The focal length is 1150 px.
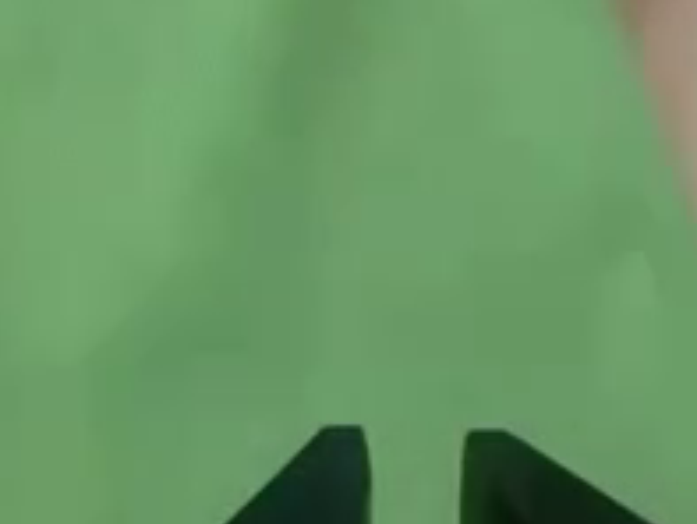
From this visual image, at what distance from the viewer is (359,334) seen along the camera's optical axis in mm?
197

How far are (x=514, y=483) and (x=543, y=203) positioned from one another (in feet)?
0.446

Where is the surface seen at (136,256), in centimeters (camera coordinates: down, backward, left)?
(-0.1, -18.7, 3.5)

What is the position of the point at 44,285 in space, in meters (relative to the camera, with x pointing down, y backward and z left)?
(0.004, -0.180, 0.048)

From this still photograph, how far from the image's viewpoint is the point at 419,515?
19.0 cm

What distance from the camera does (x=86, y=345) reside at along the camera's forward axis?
0.587 ft

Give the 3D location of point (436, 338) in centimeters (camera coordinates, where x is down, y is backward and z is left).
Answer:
(1.3, -20.3, -1.5)

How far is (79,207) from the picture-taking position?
0.186 m

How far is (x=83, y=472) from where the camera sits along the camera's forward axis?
172 millimetres

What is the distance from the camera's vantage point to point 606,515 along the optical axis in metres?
0.084

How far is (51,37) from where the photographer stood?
19.5 centimetres

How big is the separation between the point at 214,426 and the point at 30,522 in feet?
0.105

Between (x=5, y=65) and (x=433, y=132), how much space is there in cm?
7.9

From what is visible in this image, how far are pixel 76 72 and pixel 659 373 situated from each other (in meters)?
0.120

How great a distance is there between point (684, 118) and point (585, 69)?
25 millimetres

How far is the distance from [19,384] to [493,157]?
0.325 ft

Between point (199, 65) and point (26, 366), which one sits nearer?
point (26, 366)

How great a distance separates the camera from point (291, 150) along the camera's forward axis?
205 mm

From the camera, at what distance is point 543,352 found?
0.689 feet
